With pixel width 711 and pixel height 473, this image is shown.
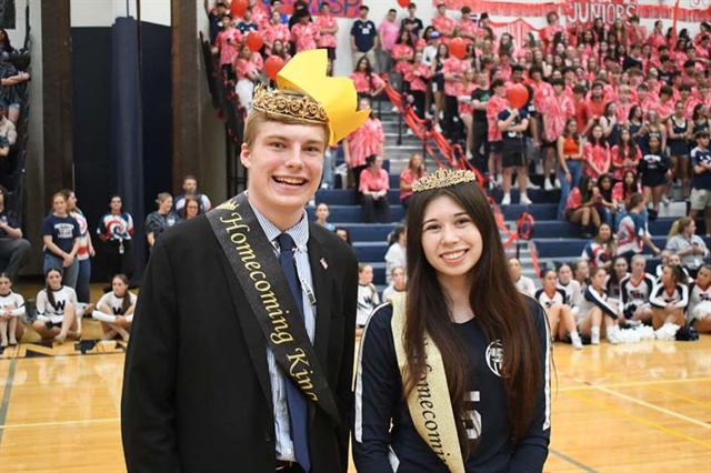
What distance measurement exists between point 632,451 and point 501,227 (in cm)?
658

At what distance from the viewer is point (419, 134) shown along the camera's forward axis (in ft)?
44.2

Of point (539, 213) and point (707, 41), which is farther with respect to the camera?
point (707, 41)

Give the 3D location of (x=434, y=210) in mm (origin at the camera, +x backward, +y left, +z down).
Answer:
(-2346, -203, -67)

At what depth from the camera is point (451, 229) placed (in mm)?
2322

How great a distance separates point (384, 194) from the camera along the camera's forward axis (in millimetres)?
12094

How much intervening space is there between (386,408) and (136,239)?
36.3 feet

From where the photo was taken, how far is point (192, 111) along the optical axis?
40.2 ft

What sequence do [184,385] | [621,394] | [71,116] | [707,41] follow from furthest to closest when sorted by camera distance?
[707,41] → [71,116] → [621,394] → [184,385]

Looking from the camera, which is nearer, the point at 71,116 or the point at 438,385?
the point at 438,385

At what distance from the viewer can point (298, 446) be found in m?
2.12

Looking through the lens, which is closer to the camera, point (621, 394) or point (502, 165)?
point (621, 394)

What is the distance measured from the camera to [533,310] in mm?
2418

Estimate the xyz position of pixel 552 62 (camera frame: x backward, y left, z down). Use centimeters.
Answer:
(-1526, -327, -289)

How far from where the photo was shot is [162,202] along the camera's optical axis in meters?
10.1

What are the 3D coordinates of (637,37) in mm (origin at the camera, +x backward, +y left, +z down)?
(-17922, -5493, -3889)

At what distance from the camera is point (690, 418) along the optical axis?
6.47 m

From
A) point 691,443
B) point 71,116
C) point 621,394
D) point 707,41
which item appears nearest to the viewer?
point 691,443

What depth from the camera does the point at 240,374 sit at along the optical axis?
2.09m

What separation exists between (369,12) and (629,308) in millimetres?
8457

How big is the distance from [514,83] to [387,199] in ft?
8.00

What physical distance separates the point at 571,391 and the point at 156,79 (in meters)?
9.00

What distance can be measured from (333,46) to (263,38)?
1660 millimetres
